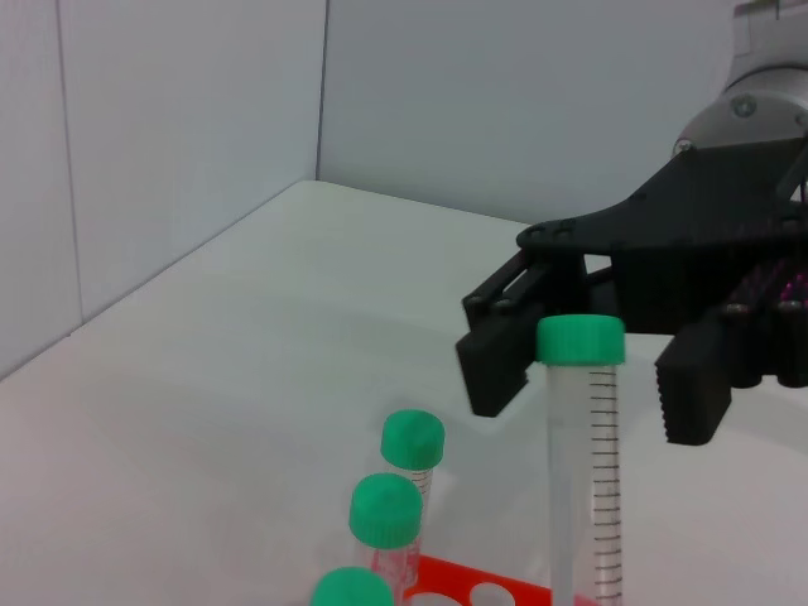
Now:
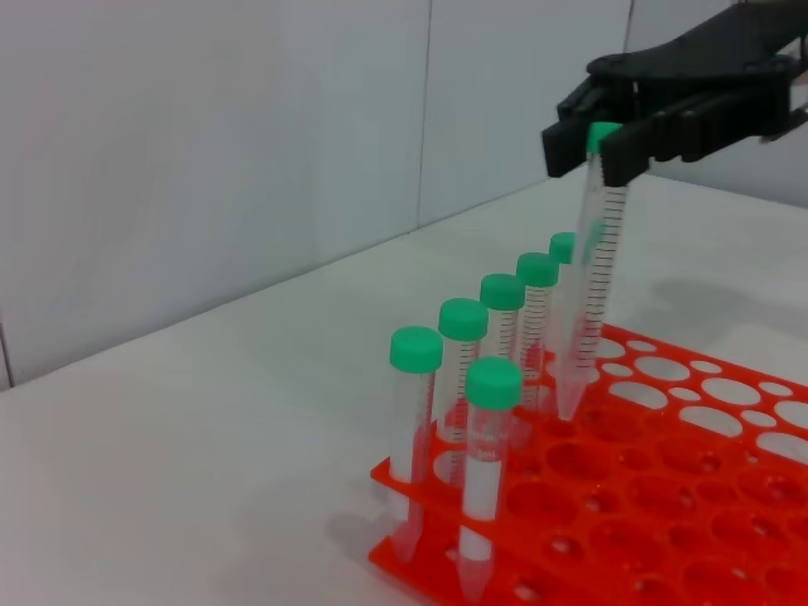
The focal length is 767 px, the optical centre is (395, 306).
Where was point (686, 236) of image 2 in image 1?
[436, 286]
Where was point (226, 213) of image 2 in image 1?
out of view
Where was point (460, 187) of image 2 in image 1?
[140, 249]
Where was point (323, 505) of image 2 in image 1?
out of view
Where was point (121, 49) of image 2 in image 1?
out of view
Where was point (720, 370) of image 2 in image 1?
out of view
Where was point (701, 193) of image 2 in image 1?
[432, 216]
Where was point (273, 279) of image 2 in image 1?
out of view
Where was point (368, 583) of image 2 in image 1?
out of view
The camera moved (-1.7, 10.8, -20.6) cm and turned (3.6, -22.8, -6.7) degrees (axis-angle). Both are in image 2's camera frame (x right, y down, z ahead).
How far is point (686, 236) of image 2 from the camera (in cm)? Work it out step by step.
Match in image 1: (436, 286)
Lens distortion: small
Without the rotation = (436, 286) rotated by (-3.6, 22.8, 6.7) degrees = (766, 360)
Parallax in y = 360 − 236 = 124 px
Pixels from centre = 360 − 306 = 54 px
Depth = (focal length × move down − pixels from centre × move ahead) ÷ parallax = (767 × 10.8 − 54 × (-20.6)) ÷ 124 = (8283.6 − (-1112.4)) ÷ 124 = 9396 ÷ 124 = 75.8 cm
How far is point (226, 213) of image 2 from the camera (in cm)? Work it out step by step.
Match in image 1: out of view, so can't triangulate
Depth by eye ≈ 56.8 cm
